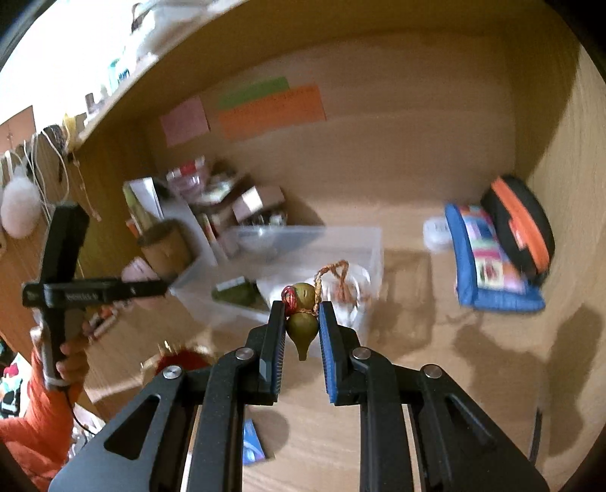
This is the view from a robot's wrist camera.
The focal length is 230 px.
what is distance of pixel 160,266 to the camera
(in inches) 15.4
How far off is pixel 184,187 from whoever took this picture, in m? 0.401
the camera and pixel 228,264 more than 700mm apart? No.
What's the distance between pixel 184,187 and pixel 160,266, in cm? 15.9
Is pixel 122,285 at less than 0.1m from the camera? No.
